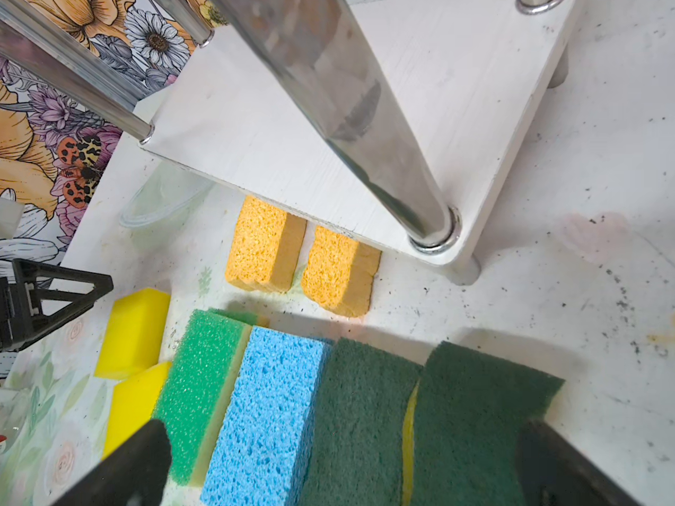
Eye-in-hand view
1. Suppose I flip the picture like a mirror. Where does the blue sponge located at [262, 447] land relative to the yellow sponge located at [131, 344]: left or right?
left
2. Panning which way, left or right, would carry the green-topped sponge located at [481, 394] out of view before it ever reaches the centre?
left
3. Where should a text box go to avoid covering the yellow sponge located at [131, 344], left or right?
right
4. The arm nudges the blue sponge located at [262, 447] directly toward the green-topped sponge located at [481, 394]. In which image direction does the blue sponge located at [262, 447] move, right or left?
right
